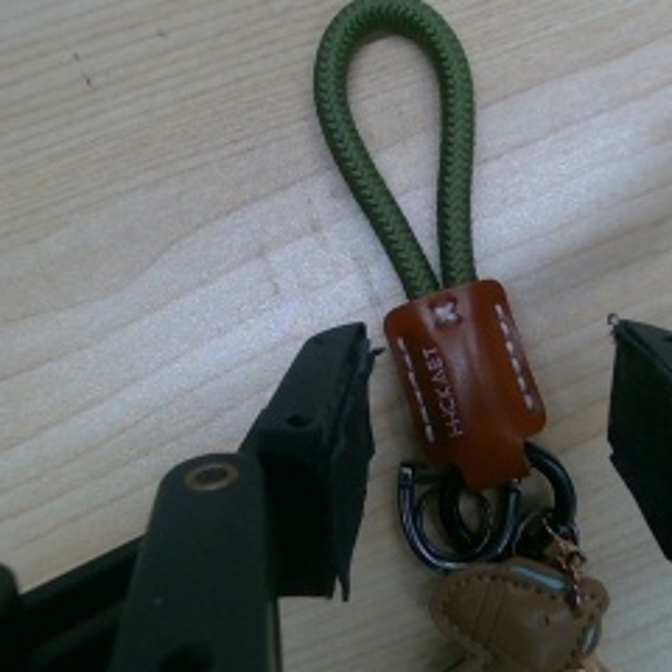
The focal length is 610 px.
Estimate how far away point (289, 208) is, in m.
0.129
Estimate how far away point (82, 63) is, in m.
0.129
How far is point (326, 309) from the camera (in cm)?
12.9
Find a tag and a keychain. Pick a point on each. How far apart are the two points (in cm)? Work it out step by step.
Tag: at (471, 393), depth ≈ 11.7 cm
Keychain: at (522, 606), depth ≈ 11.7 cm
Offset across the image ≈ 4.2 cm
Depth offset = 11.7 − 11.7 = 0.0 cm
Straight-line distance = √(offset across the image² + depth offset²) = √(4.2² + 0.0²) = 4.2 cm
